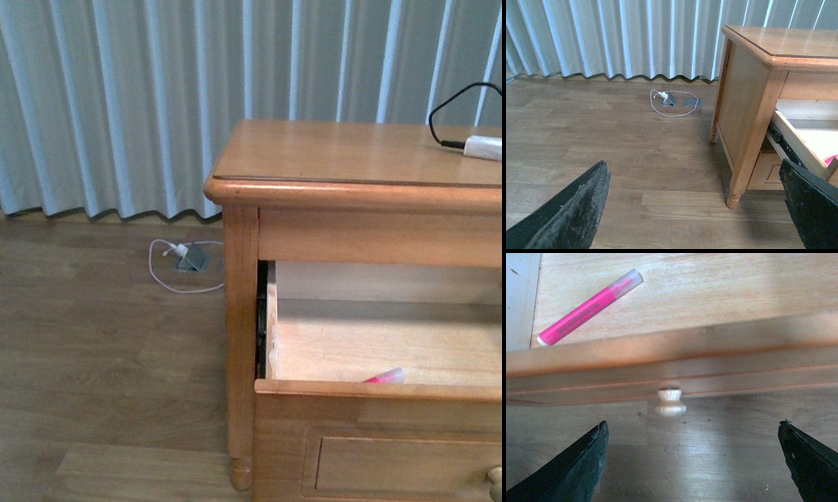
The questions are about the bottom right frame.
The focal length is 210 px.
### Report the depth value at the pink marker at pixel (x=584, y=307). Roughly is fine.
0.22 metres

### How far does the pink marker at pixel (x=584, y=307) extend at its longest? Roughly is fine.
0.13 metres

